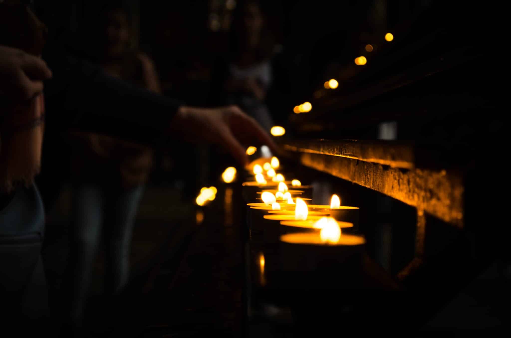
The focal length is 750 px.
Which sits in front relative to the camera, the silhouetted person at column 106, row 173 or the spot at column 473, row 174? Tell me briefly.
The closer one is the spot at column 473, row 174.
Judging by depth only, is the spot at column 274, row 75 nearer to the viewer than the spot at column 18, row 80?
no
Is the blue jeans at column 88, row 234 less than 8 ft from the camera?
no
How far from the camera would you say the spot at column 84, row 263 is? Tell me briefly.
The camera is 11.3 ft from the spot at column 84, row 263.
